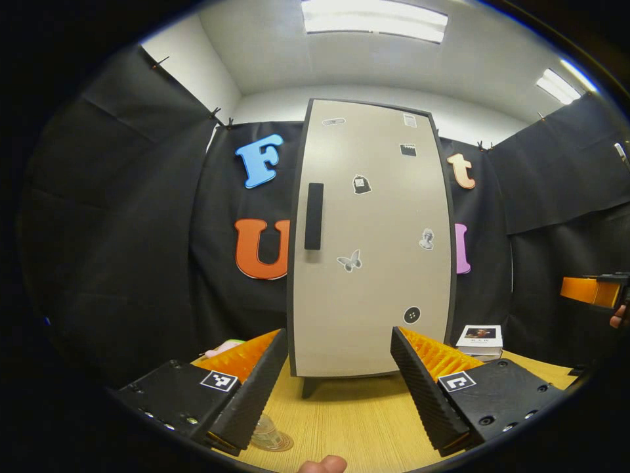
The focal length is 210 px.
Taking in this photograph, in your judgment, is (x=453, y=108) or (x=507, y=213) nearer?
(x=507, y=213)

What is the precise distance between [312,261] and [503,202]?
126.1 cm

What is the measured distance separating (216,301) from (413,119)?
1100 millimetres

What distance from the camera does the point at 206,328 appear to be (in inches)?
32.91

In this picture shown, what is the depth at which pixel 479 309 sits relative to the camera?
81.1cm

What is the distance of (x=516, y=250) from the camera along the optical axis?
2.516 feet

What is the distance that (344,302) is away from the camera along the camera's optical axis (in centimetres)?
39.7

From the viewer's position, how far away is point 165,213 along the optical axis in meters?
0.743

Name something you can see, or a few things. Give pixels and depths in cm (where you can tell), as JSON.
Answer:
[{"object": "cabinet door", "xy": [373, 295], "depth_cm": 39.5}, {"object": "book", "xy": [479, 338], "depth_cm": 42.5}, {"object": "square tags", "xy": [218, 380]}, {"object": "light wooden table", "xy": [354, 420]}, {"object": "stickers", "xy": [361, 184], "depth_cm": 43.3}]

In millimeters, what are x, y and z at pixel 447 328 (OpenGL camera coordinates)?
(292, -239, -362)

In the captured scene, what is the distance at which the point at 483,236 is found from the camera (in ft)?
2.873

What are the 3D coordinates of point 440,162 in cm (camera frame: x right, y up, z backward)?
(31.0, 21.7, -43.3)

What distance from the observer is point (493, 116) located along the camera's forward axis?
118.7cm

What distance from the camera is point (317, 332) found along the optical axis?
391 millimetres

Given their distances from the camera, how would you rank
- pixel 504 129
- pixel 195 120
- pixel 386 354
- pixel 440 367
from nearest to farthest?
pixel 440 367 < pixel 386 354 < pixel 195 120 < pixel 504 129

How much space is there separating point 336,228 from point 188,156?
35.83 inches

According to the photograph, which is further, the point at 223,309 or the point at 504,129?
the point at 504,129

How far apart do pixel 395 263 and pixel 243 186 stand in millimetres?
847
